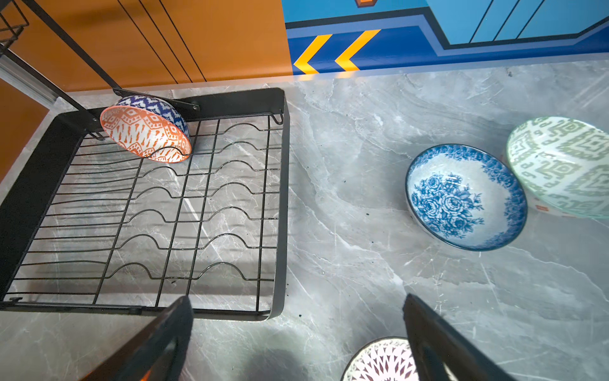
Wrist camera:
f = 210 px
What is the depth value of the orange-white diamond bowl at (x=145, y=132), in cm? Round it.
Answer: about 34 cm
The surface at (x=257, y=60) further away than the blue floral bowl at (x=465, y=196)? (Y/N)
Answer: Y
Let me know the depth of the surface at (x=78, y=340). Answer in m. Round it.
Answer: about 0.28 m
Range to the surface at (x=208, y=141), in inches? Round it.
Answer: about 15 in
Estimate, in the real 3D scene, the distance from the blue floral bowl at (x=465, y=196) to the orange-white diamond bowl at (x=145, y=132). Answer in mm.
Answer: about 469 mm
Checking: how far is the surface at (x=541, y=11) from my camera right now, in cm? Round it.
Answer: about 33 cm
